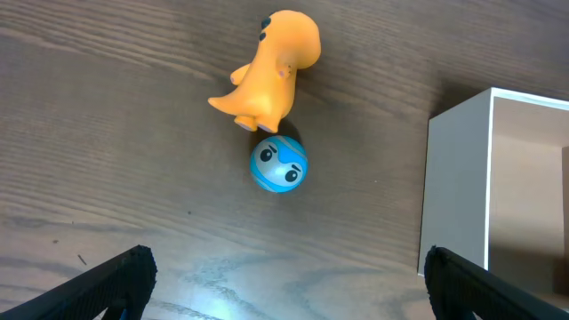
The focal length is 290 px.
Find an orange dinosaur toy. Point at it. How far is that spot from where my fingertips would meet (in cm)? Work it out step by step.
Where the fingertips would meet: at (283, 262), depth ~ 9.5 cm
Orange dinosaur toy: at (260, 101), depth ~ 28.2 cm
Ahead = object depth - fingertip depth = 28.2 - 9.5 = 18.7 cm
Right of the fingertips ~ -2.5 cm
Down from the fingertips ~ -9.1 cm
Straight-line distance = sqrt(ahead**2 + right**2 + down**2) = sqrt(18.7**2 + (-2.5)**2 + (-9.1)**2) = 20.9 cm
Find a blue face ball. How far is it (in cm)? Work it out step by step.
Location: (279, 161)
Edge pixels: (250, 164), (308, 164)
Size in the image = 308 - 250 = 58 px
True size ~ 5.6 cm
Depth = focal length * true size / size in the image = 290 * 5.6 / 58 = 28.0 cm
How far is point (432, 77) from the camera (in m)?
0.37
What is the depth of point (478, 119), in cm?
26.7
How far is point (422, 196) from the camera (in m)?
0.34
